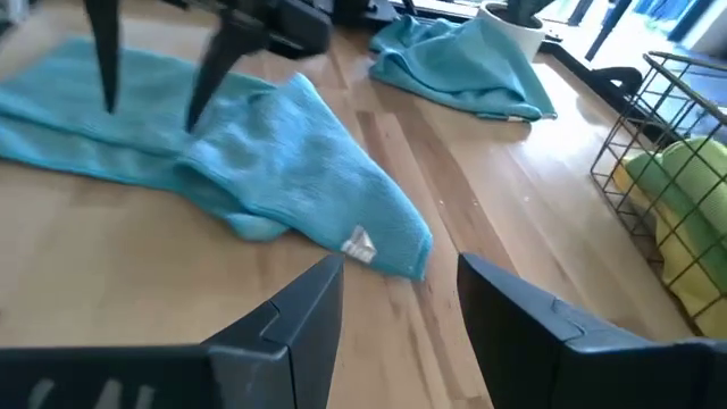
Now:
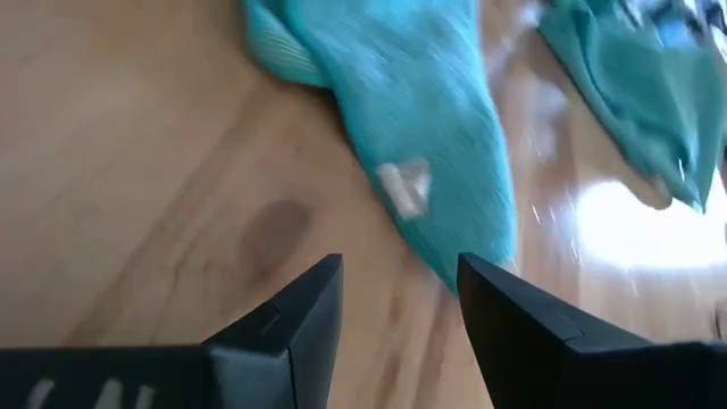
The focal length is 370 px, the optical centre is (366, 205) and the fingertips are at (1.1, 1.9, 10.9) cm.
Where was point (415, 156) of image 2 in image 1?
[354, 227]
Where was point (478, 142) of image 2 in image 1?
[379, 193]
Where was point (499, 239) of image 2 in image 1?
[421, 238]
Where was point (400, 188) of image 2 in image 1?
[357, 249]
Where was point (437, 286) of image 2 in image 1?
[410, 282]
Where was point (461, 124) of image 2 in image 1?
[364, 190]
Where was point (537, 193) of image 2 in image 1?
[435, 189]
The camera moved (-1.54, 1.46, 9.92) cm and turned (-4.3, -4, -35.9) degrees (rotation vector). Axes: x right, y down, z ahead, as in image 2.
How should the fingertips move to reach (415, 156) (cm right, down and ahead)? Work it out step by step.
Match in image 1: (354, 227)
Lens distortion: small
Without the rotation = (354, 227) rotated by (4.3, 4, 35.9) degrees = (376, 198)
Disparity in y = 198 - 156 = 42 px
Pixels from centre = 198 - 205 = -7 px
Depth = (focal length × move down - pixels from centre × move ahead) / disparity = (370 × 1.46 - (-7) × 9.92) / 42 = (540.2 - (-69.44)) / 42 = 609.64 / 42 = 14.5 cm
Right of the camera = (x - centre x) × depth / focal length = (415 - 366) × 14.5 / 370 = 1.9 cm
Down from the camera = (y - centre y) × depth / focal length = (156 - 205) × 14.5 / 370 = -1.9 cm
Offset = (right, down, depth) - fingertips = (1.9, -1.9, 14.5) - (1.1, 1.9, 10.9) = (0.8, -3.8, 3.6) cm
If I closed now, would that point be between the fingertips? no
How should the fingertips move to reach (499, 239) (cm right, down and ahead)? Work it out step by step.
Match in image 1: (421, 238)
Lens distortion: small
Without the rotation = (421, 238) rotated by (4.3, 4, 35.9) degrees = (424, 246)
Disparity in x = 424 - 499 = -75 px
Pixels from centre = 424 - 366 = 58 px
Depth = (focal length × move right - pixels from centre × move ahead) / disparity = (370 × (-1.54) - 58 × 9.92) / (-75) = (-569.8 - 575.36) / (-75) = -1145.16 / (-75) = 15.3 cm
Right of the camera = (x - centre x) × depth / focal length = (499 - 366) × 15.3 / 370 = 5.5 cm
Down from the camera = (y - centre y) × depth / focal length = (239 - 205) × 15.3 / 370 = 1.4 cm
Offset = (right, down, depth) - fingertips = (5.5, 1.4, 15.3) - (1.1, 1.9, 10.9) = (4.4, -0.5, 4.4) cm
If I closed now, would that point be between the fingertips? no
